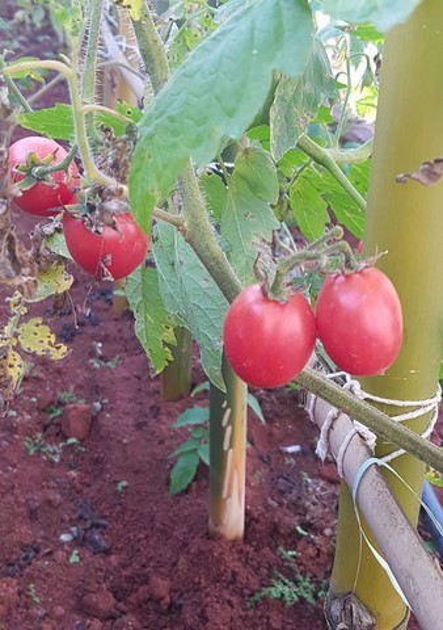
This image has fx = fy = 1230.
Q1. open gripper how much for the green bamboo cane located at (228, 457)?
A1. The real width of the green bamboo cane located at (228, 457) is roughly 3.2 cm.

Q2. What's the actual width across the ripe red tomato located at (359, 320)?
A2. In reality, the ripe red tomato located at (359, 320) is 4.3 cm wide.

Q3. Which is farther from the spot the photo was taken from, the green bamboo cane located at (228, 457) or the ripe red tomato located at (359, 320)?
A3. Checking the green bamboo cane located at (228, 457) against the ripe red tomato located at (359, 320), the farther from the camera turns out to be the green bamboo cane.

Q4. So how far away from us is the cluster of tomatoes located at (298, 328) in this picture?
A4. The camera sees the cluster of tomatoes located at (298, 328) at a depth of 62.2 cm.

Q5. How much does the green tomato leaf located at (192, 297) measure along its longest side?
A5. The true length of the green tomato leaf located at (192, 297), not its pixel size, is 10.9 cm.

